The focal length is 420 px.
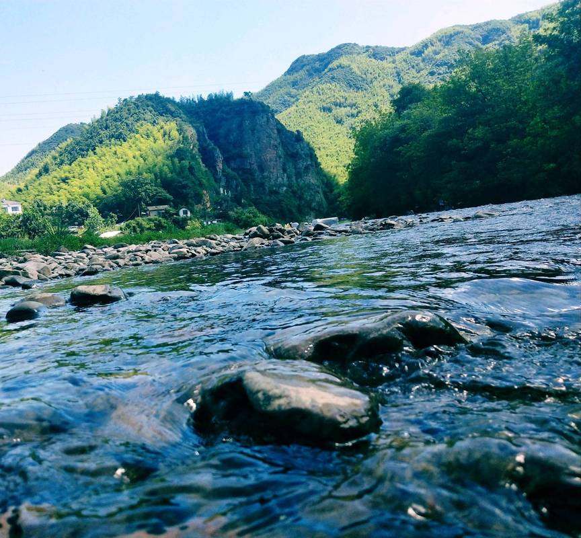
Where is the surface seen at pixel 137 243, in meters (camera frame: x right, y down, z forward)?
(-11.27, -1.91, 30.70)

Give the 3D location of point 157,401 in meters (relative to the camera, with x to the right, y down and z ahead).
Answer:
(-0.77, 0.76, 2.41)

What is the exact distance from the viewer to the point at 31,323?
5.56 m

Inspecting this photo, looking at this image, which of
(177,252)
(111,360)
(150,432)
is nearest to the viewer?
(150,432)

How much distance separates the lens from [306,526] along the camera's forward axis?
4.25ft

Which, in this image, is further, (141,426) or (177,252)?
(177,252)

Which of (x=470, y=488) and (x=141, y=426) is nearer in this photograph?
(x=470, y=488)

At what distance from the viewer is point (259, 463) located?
1.71m

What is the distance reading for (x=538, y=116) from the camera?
29000mm

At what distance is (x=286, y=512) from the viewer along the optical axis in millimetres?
1380

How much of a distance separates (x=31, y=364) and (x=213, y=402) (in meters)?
2.12

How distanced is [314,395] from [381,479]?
52 centimetres

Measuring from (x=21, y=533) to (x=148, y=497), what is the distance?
0.40 metres

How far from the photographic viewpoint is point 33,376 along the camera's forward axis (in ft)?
10.1

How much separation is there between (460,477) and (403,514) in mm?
264

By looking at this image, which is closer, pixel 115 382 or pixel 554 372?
pixel 554 372

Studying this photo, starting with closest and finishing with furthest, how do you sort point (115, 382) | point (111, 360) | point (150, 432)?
point (150, 432) → point (115, 382) → point (111, 360)

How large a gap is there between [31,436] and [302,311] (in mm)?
2700

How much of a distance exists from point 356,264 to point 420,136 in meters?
36.1

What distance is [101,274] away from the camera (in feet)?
46.1

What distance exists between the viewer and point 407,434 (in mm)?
1794

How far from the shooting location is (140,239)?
31328 mm

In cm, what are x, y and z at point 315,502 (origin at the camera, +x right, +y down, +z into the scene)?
(8, 79, 141)
